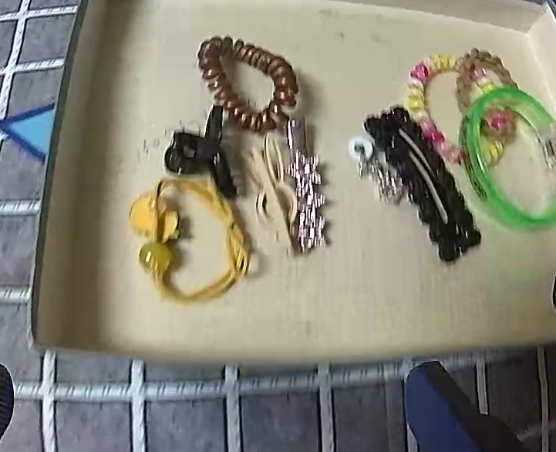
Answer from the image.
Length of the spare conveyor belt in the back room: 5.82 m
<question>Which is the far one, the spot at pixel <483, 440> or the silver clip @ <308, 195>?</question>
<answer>silver clip @ <308, 195></answer>
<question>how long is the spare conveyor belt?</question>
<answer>5.82 m</answer>
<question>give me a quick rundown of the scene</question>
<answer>A shallow, light-lined box holds an assortment of hair accessories and bracelets, including clips, hair ties and a coil band. It sits on a grey surface with a pale grid pattern. Dark gripper parts show at the lower edges of the frame.</answer>
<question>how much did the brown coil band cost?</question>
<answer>Can't tell its price from the photo.</answer>
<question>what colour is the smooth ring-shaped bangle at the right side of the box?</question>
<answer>bright green</answer>
